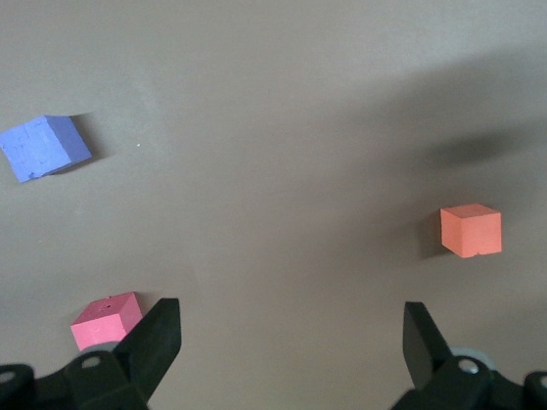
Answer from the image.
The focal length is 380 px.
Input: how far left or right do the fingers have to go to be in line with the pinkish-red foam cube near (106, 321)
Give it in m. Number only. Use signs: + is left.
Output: 0.255
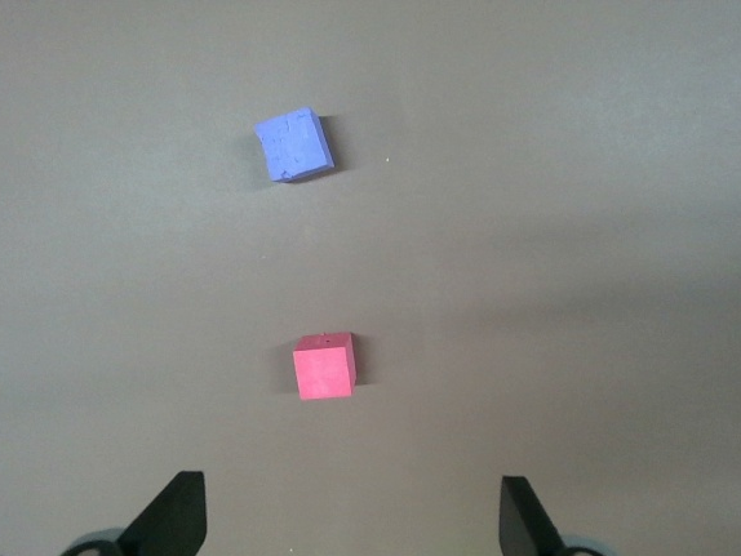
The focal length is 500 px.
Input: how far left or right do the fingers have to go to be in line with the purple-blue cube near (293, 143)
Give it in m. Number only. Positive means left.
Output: 0.083
